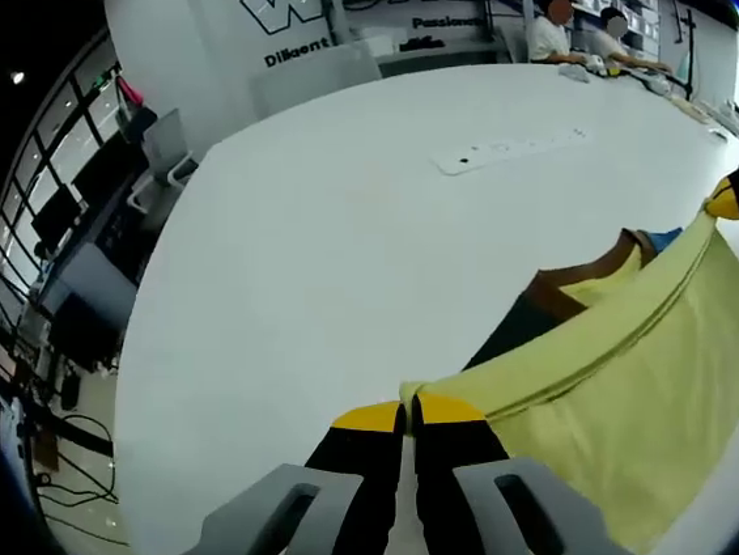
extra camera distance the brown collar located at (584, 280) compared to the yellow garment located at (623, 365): 5 centimeters
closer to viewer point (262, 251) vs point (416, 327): point (416, 327)
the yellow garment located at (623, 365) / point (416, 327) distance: 14 centimeters
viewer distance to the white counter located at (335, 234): 26 centimeters
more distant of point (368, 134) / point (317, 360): point (368, 134)
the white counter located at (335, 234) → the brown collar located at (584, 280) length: 22 centimeters
